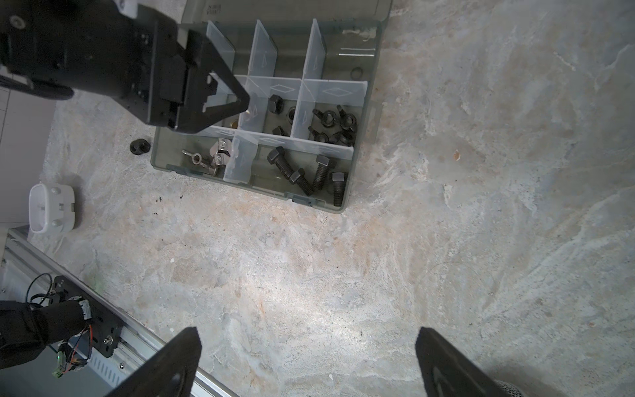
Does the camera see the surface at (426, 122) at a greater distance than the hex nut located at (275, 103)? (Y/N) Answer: N
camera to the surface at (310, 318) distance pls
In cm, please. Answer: Around 30.7 cm
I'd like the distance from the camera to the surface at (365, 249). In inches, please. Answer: Around 11.2 in
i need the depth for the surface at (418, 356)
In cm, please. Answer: Around 9.1 cm
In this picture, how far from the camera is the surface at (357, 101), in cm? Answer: Around 27.8 cm
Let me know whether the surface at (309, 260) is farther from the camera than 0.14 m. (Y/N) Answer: Y
